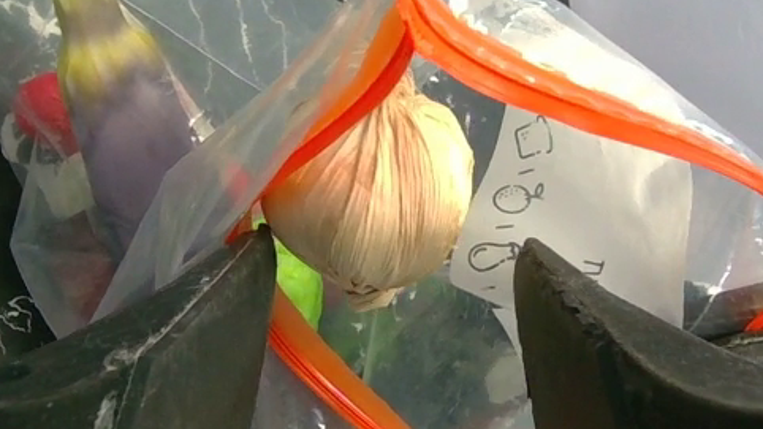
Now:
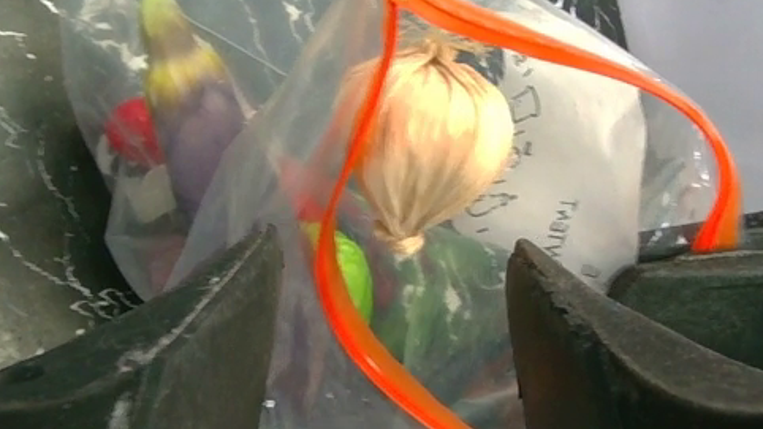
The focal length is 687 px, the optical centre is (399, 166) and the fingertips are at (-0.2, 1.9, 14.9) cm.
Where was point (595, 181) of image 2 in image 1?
[627, 235]
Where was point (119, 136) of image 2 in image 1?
[29, 119]
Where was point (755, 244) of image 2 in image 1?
out of view
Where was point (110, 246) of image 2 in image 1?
[16, 256]
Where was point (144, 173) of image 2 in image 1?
[61, 161]
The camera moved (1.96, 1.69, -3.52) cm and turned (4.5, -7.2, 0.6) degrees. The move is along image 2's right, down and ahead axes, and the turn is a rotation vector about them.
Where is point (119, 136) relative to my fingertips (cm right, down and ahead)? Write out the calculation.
Match in image 1: (29, 119)
Lens distortion: small
With the camera's turn undone = (29, 119) rotated by (-4.5, 7.2, -0.6) degrees = (134, 177)
Shift in y = 177 - 136 = 41 px
Pixels from centre = 177 - 166 = 11 px
Depth = (focal length × move down - pixels from centre × move ahead) / shift = (687 × 1.69 - 11 × (-3.52)) / 41 = (1161.03 - (-38.72)) / 41 = 1199.75 / 41 = 29.3 cm
Right of the camera = (x - centre x) × depth / focal length = (119 - 399) × 29.3 / 687 = -11.9 cm
Down from the camera = (y - centre y) × depth / focal length = (136 - 166) × 29.3 / 687 = -1.3 cm
Offset = (right, down, depth) - fingertips = (-11.9, -1.3, 29.3) - (-0.2, 1.9, 14.9) = (-11.7, -3.2, 14.4) cm
Would the fingertips close on that exact spot? no
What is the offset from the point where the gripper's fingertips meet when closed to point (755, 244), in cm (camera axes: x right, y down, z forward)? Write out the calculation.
Match in image 1: out of view, so can't triangulate
Depth by eye ≈ 15.9 cm
Right of the camera = (x - centre x) × depth / focal length = (755 - 399) × 15.9 / 687 = 8.2 cm
Down from the camera = (y - centre y) × depth / focal length = (244 - 166) × 15.9 / 687 = 1.8 cm
Offset = (right, down, depth) - fingertips = (8.2, 1.8, 15.9) - (-0.2, 1.9, 14.9) = (8.4, -0.1, 1.0) cm
Would the fingertips close on that exact spot? no
